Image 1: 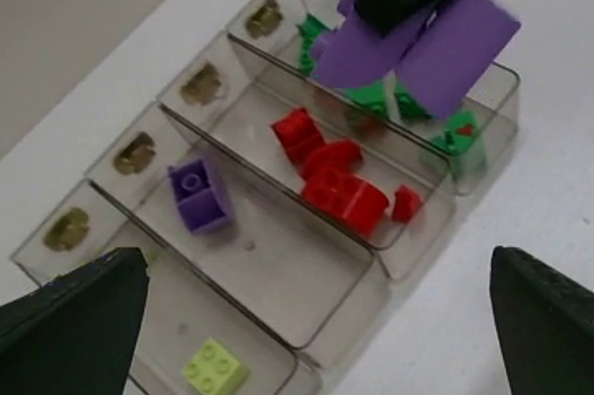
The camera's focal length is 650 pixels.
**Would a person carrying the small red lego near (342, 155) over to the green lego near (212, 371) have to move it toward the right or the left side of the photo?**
left

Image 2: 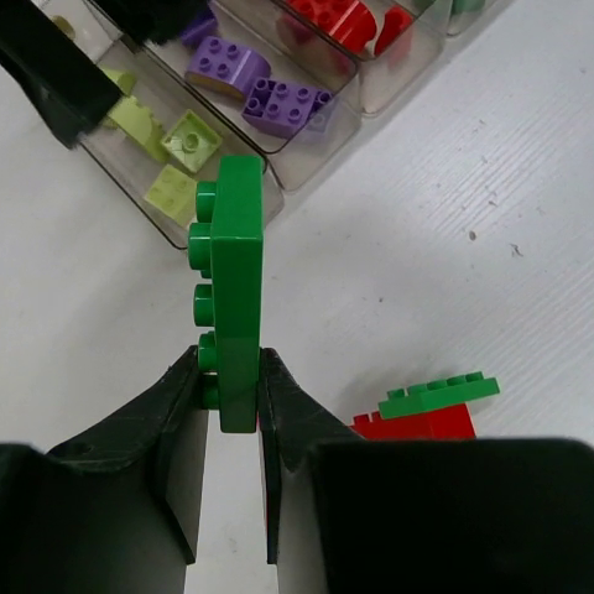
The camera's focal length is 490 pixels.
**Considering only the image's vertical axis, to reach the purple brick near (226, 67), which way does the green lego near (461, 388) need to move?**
up

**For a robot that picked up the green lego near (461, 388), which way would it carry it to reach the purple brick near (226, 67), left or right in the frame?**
left

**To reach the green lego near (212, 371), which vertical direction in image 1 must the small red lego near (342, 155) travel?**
down

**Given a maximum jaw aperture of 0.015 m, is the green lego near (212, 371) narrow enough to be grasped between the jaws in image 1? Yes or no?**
No

